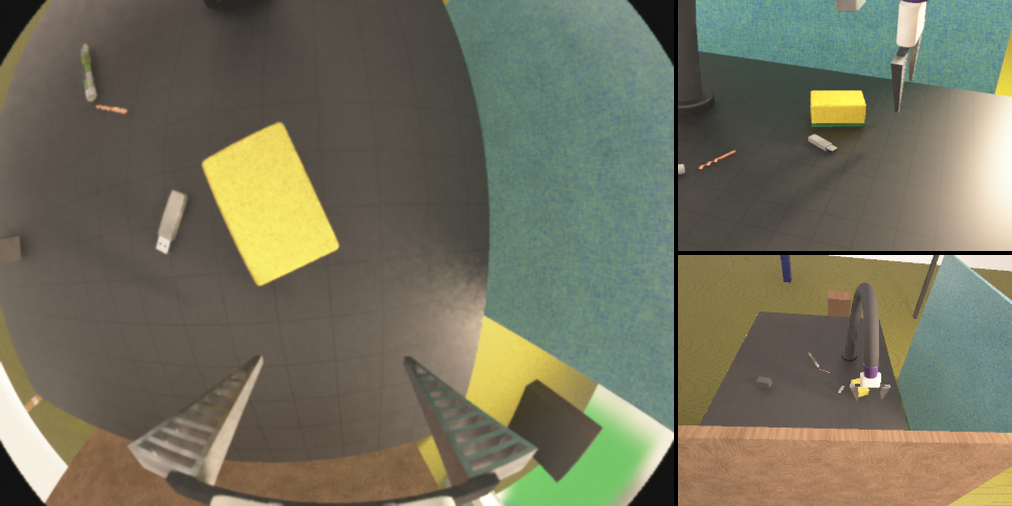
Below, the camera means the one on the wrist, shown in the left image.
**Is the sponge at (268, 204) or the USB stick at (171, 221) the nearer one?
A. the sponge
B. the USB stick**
A. the sponge

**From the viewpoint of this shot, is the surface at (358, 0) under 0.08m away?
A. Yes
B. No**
B. No

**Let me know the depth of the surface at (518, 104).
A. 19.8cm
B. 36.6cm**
B. 36.6cm

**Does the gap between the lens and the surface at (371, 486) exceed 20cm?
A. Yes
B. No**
A. Yes

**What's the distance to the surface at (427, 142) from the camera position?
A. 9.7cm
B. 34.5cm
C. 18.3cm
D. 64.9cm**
C. 18.3cm

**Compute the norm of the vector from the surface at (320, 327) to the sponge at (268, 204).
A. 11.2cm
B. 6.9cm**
A. 11.2cm

